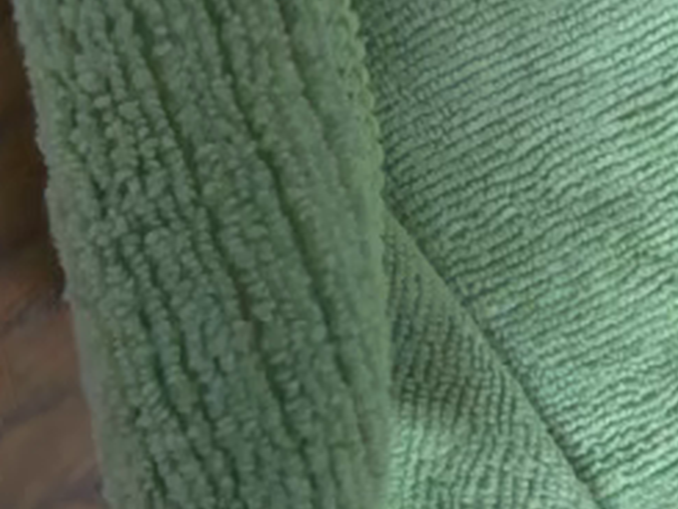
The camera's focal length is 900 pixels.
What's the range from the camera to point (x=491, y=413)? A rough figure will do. 13 centimetres
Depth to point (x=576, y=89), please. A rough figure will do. 13 centimetres
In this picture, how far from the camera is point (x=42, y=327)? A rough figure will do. 14 centimetres
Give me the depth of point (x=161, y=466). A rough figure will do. 13 centimetres
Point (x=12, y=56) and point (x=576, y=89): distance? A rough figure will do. 8 centimetres
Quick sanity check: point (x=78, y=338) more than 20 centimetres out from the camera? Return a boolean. false
